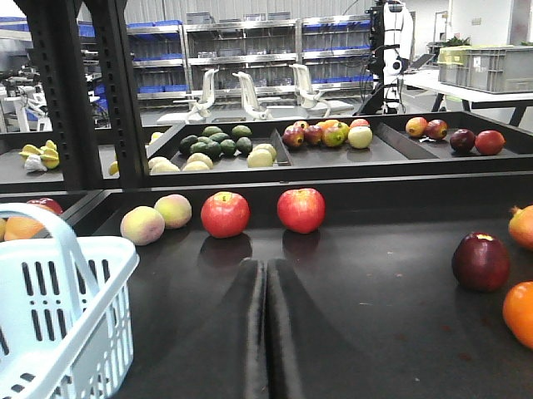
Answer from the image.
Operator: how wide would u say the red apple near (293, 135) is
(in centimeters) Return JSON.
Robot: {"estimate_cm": 7.7}
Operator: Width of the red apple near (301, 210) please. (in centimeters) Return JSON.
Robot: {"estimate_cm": 9.5}
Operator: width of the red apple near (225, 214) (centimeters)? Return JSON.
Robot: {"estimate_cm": 9.5}
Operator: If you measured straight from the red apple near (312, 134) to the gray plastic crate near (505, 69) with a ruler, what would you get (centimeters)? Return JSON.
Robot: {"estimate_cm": 117.5}
